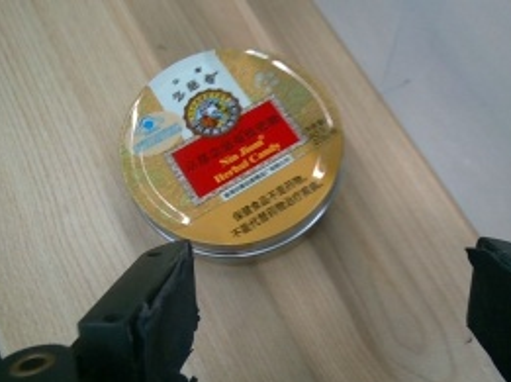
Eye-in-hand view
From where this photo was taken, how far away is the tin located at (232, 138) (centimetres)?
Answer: 13.2cm
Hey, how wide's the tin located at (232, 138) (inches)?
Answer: 2.6in
